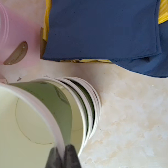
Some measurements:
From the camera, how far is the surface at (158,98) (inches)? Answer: about 13.9 in
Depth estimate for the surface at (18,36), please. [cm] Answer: about 29.9 cm
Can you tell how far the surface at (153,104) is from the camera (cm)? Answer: about 35.5 cm
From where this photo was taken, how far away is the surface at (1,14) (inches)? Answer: about 10.2 in
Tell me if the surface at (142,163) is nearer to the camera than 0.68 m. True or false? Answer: true
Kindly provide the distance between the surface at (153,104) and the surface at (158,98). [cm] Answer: about 1.3 cm
